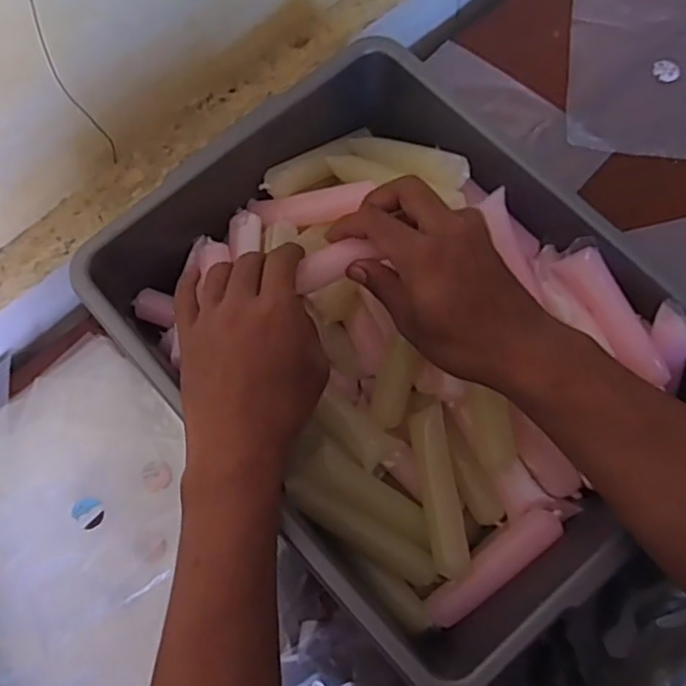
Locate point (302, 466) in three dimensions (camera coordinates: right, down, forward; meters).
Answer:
(-0.030, 0.090, 0.464)

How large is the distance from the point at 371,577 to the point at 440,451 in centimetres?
10.1

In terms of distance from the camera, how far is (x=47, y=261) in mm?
528

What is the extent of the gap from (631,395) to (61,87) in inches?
17.26

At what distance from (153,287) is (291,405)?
19.4 centimetres

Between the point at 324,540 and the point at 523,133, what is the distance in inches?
16.66

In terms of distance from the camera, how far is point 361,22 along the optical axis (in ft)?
2.073

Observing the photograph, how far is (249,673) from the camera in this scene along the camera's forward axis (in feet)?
1.096

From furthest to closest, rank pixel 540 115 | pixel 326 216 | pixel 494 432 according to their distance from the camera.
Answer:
pixel 540 115 > pixel 326 216 > pixel 494 432

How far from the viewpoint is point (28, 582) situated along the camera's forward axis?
0.467 meters

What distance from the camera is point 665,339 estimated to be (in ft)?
1.481

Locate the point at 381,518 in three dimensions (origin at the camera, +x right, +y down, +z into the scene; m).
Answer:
(0.027, 0.125, 0.458)

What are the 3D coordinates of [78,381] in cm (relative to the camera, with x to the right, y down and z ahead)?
(-22.0, 3.2, 52.6)

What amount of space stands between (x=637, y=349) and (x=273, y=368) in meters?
0.250

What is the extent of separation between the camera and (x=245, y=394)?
0.367 meters

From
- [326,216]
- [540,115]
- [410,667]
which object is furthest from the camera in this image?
[540,115]

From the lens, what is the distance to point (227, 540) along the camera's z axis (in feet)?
1.140

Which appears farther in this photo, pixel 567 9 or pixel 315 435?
pixel 567 9

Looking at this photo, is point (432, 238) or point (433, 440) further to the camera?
point (433, 440)

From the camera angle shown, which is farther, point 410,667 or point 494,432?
point 494,432

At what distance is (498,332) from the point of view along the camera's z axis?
0.385 meters

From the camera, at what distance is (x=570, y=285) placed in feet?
1.547

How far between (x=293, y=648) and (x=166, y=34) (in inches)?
18.73
